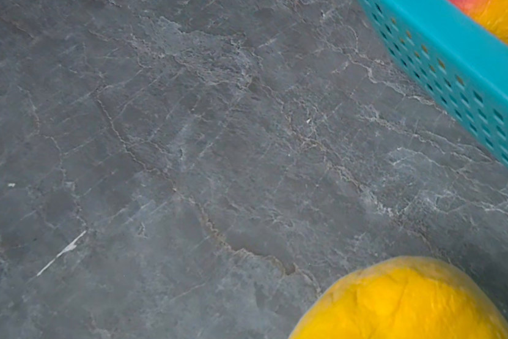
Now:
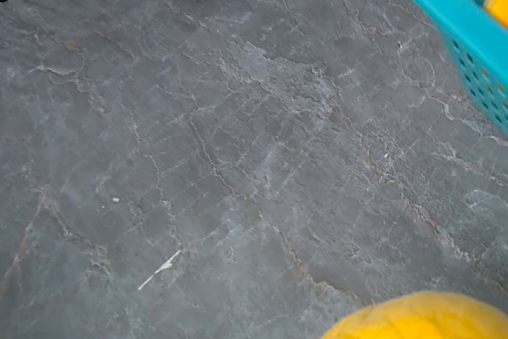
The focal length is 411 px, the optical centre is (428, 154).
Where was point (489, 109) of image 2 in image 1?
[408, 67]
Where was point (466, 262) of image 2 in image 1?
[389, 217]
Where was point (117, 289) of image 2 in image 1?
[13, 277]
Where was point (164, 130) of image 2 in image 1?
[67, 109]
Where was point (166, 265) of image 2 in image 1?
[70, 248]
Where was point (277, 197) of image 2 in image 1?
[193, 169]
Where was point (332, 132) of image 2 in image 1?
[252, 101]
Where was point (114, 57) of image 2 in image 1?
[9, 38]
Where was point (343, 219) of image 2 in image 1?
[264, 186]
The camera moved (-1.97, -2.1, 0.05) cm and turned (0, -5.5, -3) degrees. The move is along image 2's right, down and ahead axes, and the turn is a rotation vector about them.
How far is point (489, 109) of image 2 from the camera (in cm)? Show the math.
Same point in image 1: (408, 67)
Lens distortion: small, but non-square pixels can throw off triangulation
Depth by eye ≈ 21.4 cm
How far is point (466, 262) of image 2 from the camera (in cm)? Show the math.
Same point in image 1: (389, 217)
Lens distortion: small, but non-square pixels can throw off triangulation
Depth by eye ≈ 20.0 cm
